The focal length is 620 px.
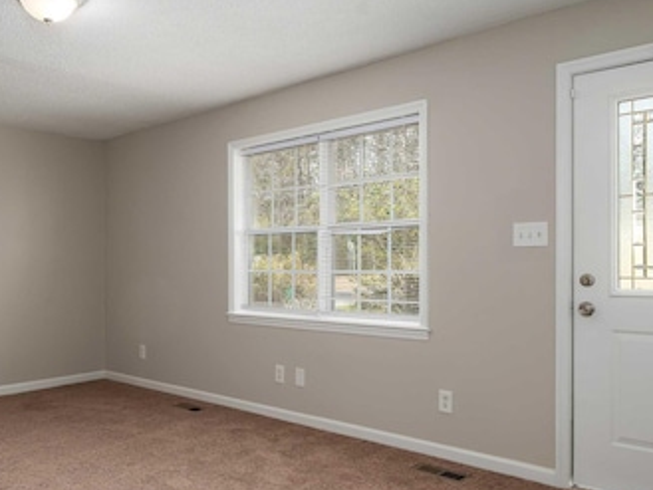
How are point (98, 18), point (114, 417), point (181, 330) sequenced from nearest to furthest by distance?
point (98, 18) → point (114, 417) → point (181, 330)

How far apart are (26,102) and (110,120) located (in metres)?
0.80

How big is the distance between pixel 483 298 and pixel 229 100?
99.6 inches

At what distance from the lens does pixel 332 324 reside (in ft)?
14.1

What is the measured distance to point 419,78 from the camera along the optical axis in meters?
3.93

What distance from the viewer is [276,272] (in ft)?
15.9

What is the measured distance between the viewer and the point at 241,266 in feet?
16.4

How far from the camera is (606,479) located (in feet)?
10.6

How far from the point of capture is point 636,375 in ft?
10.4

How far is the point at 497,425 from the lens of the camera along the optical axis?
353 cm

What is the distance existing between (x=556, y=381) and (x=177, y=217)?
3.36m

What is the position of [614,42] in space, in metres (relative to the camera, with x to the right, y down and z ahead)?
(1.37, -0.98, 3.28)

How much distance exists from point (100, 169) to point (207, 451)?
11.6ft

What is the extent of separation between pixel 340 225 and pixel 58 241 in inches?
117

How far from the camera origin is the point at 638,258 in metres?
3.20

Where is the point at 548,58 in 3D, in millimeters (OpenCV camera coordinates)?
(1123, -962, 3449)

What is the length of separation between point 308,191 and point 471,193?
1351 millimetres

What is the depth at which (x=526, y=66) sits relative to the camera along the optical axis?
3519 mm

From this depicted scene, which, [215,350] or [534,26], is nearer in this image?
[534,26]

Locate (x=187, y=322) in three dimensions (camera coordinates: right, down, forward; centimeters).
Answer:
(-123, 68, 526)

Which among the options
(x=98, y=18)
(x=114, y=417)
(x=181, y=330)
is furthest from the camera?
(x=181, y=330)

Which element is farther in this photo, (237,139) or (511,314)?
(237,139)

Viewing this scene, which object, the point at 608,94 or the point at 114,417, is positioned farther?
the point at 114,417
